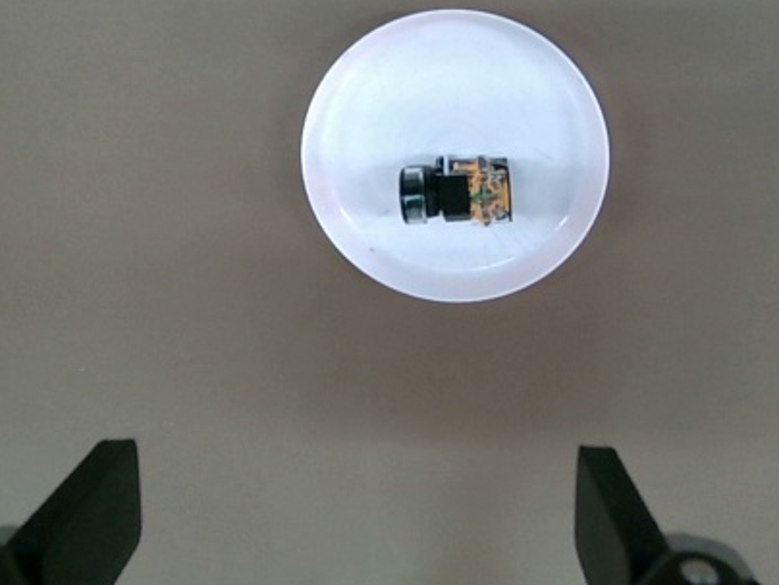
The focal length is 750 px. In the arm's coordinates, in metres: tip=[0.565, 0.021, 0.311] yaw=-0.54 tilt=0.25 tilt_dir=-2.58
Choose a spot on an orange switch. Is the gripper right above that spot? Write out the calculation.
Orange switch: at (457, 192)
Going straight down, the gripper lands at: (448, 119)
Offset right in the image ≈ 0.007 m
Offset up in the image ≈ -0.038 m
Image right, in the arm's axes = (cos(yaw), sin(yaw)) = (cos(-0.54), sin(-0.54)) = (0.858, -0.514)
Image up, in the arm's axes = (-sin(yaw), cos(yaw)) = (0.514, 0.858)
Move = offset right × image right + offset up × image up = 0.007 × (0.858, -0.514) + (-0.038) × (0.514, 0.858) = (-0.014, -0.036) m
New position = tip + move = (0.565, 0.021) + (-0.014, -0.036) = (0.551, -0.015) m
Distance to move = √((-0.014)² + (-0.036)²) = 0.039 m
Lined up (within 0.02 m)? 0.039 ≥ 0.02, so no
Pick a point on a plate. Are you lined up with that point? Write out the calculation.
Plate: at (371, 112)
Going straight down, the gripper lands at: (448, 119)
Offset right in the image ≈ -0.047 m
Offset up in the image ≈ 0.003 m
Image right, in the arm's axes = (cos(yaw), sin(yaw)) = (cos(-0.54), sin(-0.54)) = (0.858, -0.514)
Image up, in the arm's axes = (-sin(yaw), cos(yaw)) = (0.514, 0.858)
Move = offset right × image right + offset up × image up = -0.047 × (0.858, -0.514) + 0.003 × (0.514, 0.858) = (-0.039, 0.027) m
New position = tip + move = (0.565, 0.021) + (-0.039, 0.027) = (0.526, 0.048) m
Distance to move = √((-0.039)² + 0.027²) = 0.047 m
Lined up (within 0.02 m)? 0.047 ≥ 0.02, so no
